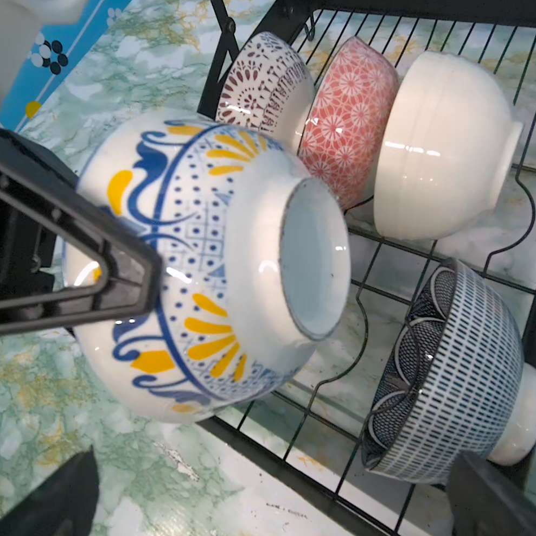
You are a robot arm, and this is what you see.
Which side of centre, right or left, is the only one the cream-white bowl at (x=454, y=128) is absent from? left
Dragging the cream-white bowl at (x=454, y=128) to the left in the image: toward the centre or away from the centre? toward the centre
